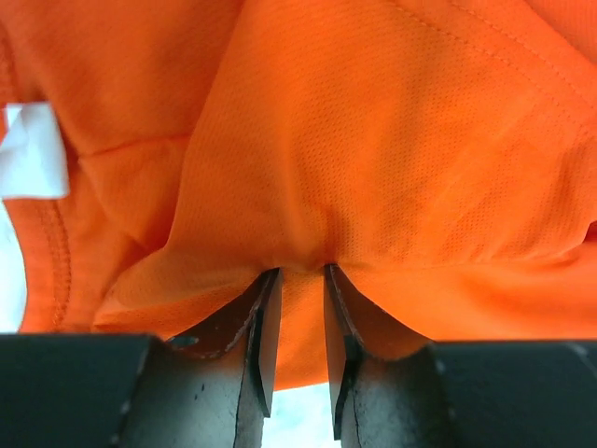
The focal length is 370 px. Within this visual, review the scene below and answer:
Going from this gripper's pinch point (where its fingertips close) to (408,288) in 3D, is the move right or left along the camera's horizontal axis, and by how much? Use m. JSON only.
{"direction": "right", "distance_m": 0.048}

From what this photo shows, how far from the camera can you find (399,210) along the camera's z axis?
13.0 cm

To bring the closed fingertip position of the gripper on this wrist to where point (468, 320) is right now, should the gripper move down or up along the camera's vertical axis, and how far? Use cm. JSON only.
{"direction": "down", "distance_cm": 2.8}

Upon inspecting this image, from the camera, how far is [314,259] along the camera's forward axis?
138 millimetres

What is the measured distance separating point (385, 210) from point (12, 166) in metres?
0.115

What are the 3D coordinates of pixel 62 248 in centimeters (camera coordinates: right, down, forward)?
(-8.0, 0.8, 11.9)

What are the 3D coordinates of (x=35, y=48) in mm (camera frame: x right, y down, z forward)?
(-66, -44, 90)

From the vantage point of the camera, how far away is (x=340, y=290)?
0.369 ft

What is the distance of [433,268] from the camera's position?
0.156 metres

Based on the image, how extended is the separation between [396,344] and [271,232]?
65 millimetres

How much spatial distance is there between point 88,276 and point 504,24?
157 mm

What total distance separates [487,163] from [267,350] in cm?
10.1

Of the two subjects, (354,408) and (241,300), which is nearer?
(354,408)

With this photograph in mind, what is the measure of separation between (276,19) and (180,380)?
0.088 m

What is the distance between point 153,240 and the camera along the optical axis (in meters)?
0.123

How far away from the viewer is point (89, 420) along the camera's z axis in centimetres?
3.0

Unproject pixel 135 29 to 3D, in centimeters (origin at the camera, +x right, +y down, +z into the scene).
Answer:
(-4.3, -5.0, 9.3)

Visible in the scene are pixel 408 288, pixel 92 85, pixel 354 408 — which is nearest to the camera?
pixel 354 408

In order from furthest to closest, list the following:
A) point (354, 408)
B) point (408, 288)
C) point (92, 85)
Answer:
1. point (408, 288)
2. point (92, 85)
3. point (354, 408)

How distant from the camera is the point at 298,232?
0.419ft

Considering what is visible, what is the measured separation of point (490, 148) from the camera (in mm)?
129

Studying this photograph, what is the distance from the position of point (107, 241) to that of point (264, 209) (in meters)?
0.054

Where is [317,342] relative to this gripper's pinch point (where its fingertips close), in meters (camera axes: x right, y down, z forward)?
(0.008, 0.035, 0.019)

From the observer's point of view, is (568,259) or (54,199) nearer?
(54,199)

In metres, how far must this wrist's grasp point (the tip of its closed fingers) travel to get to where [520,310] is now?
0.121

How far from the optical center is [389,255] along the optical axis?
13.6cm
